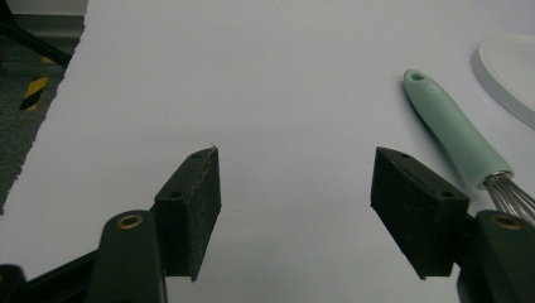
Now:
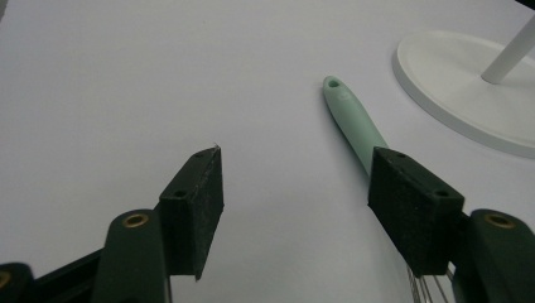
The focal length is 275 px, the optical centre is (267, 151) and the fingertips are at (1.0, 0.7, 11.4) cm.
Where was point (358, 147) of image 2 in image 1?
[446, 139]
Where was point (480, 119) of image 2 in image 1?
out of view
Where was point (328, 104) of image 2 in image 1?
[410, 97]
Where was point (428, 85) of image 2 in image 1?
[514, 86]
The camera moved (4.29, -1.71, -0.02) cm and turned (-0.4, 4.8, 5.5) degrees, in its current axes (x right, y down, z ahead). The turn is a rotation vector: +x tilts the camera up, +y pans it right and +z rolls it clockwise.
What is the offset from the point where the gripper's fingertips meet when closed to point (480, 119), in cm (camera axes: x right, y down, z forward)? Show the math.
Same point in image 1: out of view, so can't triangulate
Depth by eye ≈ 25.3 cm
Right of the camera ≈ 19.8 cm
Down from the camera ≈ -3.0 cm
Offset = (right, down, depth) - fingertips = (19.8, -3.0, 25.3) - (1.0, 0.7, 11.4) = (18.8, -3.7, 13.9) cm
Is that point where the fingertips would close? no
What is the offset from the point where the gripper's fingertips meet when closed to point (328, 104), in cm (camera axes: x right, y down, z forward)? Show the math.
Same point in image 1: (410, 97)
Lens distortion: small
With the camera's turn undone = (410, 97) rotated by (0.4, -4.8, -5.5) degrees = (377, 85)
Disparity in x = 377 - 328 = 49 px
Pixels from centre = 377 - 267 = 110 px
Depth = (focal length · move right - pixels from centre · move ahead) / disparity = (275 · 4.29 - 110 · (-0.02)) / 49 = (1179.75 - (-2.2)) / 49 = 1181.95 / 49 = 24.1 cm
Right of the camera = (x - centre x) · depth / focal length = (328 - 267) · 24.1 / 275 = 5.3 cm
Down from the camera = (y - centre y) · depth / focal length = (104 - 151) · 24.1 / 275 = -4.1 cm
Offset = (right, down, depth) - fingertips = (5.3, -4.1, 24.1) - (1.0, 0.7, 11.4) = (4.3, -4.8, 12.7) cm
Is that point where the fingertips would close? no
